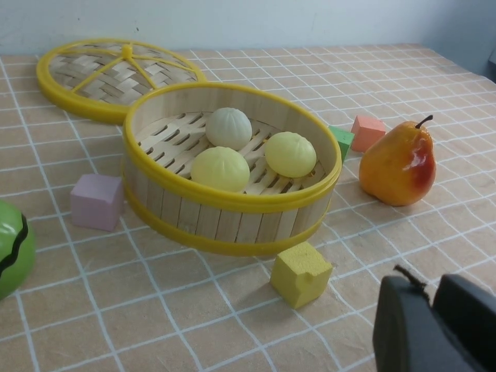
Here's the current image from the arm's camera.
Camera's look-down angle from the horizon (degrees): 34°
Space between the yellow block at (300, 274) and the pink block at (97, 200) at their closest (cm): 14.1 centimetres
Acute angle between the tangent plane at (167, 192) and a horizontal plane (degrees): 87°
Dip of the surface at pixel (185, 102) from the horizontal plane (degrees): 86°
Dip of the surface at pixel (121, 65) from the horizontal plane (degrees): 10°
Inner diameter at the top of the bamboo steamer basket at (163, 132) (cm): 20.9 centimetres
